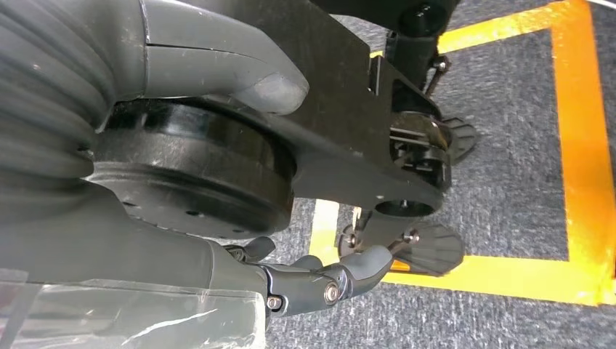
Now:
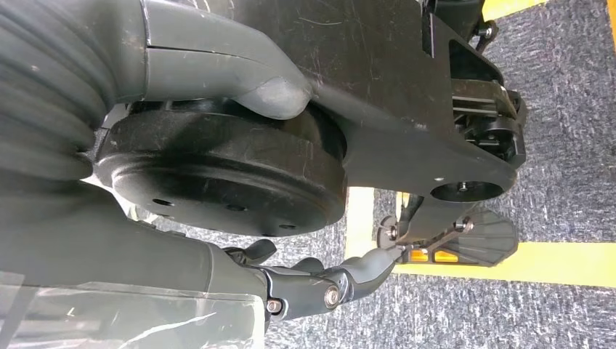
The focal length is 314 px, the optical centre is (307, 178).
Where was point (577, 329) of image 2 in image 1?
[506, 335]
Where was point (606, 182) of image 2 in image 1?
[540, 206]
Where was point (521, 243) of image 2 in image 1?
[466, 256]
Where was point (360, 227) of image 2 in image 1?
[323, 233]
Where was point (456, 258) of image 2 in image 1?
[408, 267]
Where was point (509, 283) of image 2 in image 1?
[453, 293]
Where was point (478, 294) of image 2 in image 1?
[426, 302]
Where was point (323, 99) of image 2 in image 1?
[275, 128]
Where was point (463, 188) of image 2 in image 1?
[404, 205]
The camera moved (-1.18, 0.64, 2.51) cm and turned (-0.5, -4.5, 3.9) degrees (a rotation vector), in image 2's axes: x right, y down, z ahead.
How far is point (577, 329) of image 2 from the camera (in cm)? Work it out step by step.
Same point in image 1: (506, 335)
Lens distortion: small
Without the rotation = (506, 335) rotated by (0.5, 4.5, -3.9) degrees = (552, 325)
Disparity in x = 552 − 577 = -25 px
Pixels from centre = 552 − 307 = 245 px
Depth = (focal length × move right − pixels from centre × move ahead) ÷ disparity = (314 × (-1.18) − 245 × 2.51) ÷ (-25) = (-370.52 − 614.95) ÷ (-25) = -985.47 ÷ (-25) = 39.4 cm
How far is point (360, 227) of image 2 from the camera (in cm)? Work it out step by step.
Same point in image 1: (323, 233)
Lens distortion: small
Without the rotation = (323, 233) rotated by (0.5, 4.5, -3.9) degrees = (351, 229)
Disparity in x = 351 − 360 = -9 px, too small to triangulate
Estimated depth ≈ 64.1 cm
